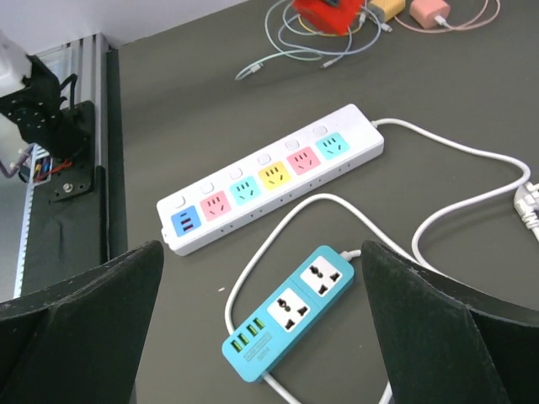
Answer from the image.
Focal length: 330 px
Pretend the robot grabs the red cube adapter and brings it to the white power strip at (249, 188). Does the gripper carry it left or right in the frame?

left

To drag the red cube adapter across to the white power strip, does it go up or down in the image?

down

